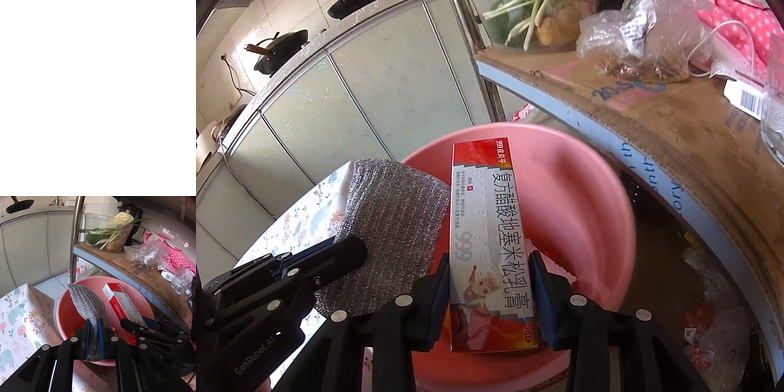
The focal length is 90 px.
**How much distance separates the camera from the pink plastic bin at x=65, y=316 (cm)? No need to be exact. Spell it out.**
eighteen centimetres

**Looking at this photo, what's the depth of the spot at pixel x=18, y=289 (cm)? No need to be exact. Spell it out.**
seventeen centimetres

**Checking: how far is the spot at pixel x=139, y=369 from the pink plastic bin at x=65, y=316 (cm)? No need to be exact. Spell it out.**
sixteen centimetres

**closer to camera: the spot at pixel x=156, y=362 or the spot at pixel x=160, y=297?**
the spot at pixel x=156, y=362

**Pick the nearer of the spot at pixel x=128, y=289 and the spot at pixel x=139, y=369.**
the spot at pixel x=139, y=369

**Depth ordering question: the spot at pixel x=100, y=307 in front of the spot at pixel x=115, y=292 relative to the camera?**
yes

